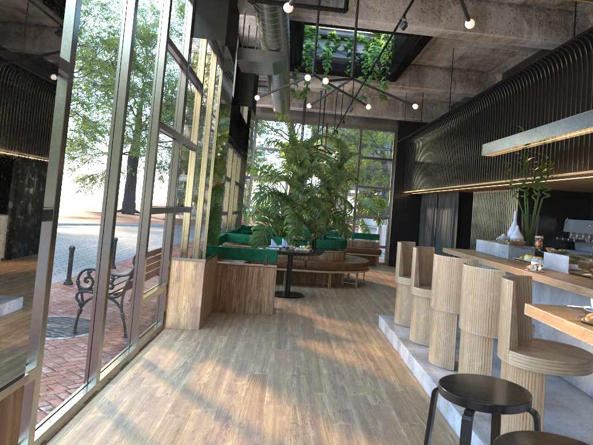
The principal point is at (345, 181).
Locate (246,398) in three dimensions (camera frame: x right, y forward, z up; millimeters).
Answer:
(-731, 3827, -1619)

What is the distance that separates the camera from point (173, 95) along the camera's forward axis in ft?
18.0

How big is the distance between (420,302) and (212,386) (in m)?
2.23

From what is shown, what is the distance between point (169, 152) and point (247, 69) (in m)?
2.24

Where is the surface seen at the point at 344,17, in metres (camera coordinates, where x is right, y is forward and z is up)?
(-0.01, 6.80, 2.17)

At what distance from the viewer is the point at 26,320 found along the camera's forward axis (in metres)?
1.84

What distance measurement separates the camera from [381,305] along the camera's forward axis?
8061 mm

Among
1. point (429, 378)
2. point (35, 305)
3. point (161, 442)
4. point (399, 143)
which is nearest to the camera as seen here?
point (35, 305)

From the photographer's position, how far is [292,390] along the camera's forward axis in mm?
4079

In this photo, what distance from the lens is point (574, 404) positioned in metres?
3.84

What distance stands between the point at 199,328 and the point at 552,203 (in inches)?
223

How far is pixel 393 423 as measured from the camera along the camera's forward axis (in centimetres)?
359

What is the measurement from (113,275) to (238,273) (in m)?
2.80

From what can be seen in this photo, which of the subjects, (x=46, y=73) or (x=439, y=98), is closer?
(x=46, y=73)

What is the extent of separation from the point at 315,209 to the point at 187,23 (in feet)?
15.9

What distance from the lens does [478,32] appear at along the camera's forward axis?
22.9 ft

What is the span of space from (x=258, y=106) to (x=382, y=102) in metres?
3.26

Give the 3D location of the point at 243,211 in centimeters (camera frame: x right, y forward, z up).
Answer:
(-198, 1000, -59)

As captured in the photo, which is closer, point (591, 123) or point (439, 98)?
point (591, 123)

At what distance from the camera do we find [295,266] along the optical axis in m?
9.22

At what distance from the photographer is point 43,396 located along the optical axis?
3001 mm

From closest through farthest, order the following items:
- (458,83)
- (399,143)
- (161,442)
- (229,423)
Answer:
1. (161,442)
2. (229,423)
3. (458,83)
4. (399,143)
